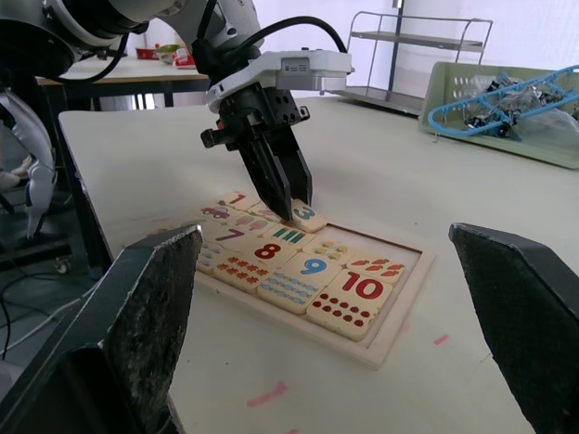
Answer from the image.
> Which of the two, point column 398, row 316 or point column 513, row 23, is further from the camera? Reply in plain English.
Of the pair point column 398, row 316 and point column 513, row 23, the one farther out is point column 513, row 23.
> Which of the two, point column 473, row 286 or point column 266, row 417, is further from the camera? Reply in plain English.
Of the pair point column 473, row 286 and point column 266, row 417, the one farther out is point column 266, row 417.
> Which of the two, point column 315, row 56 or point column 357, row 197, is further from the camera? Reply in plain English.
Of the pair point column 315, row 56 and point column 357, row 197, the one farther out is point column 357, row 197.
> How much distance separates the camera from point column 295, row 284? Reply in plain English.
From the viewpoint of this photo, point column 295, row 284 is 23.2 centimeters away.
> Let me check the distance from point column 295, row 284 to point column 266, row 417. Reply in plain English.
The actual distance between point column 295, row 284 and point column 266, row 417 is close to 8.9 centimeters.
